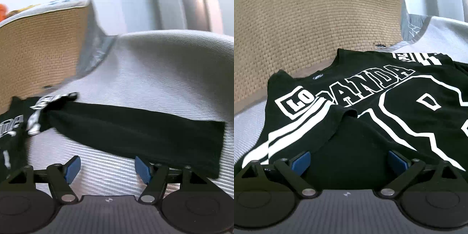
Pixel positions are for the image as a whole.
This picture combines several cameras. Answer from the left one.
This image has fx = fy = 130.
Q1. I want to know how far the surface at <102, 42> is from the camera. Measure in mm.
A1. approximately 508 millimeters

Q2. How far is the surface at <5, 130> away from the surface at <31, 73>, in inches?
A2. approximately 10 inches

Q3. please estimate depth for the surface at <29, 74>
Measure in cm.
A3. approximately 44 centimeters

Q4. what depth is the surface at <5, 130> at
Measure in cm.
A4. approximately 31 centimeters

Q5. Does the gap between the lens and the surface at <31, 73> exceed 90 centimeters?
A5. no

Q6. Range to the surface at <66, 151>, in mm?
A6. approximately 216 millimeters

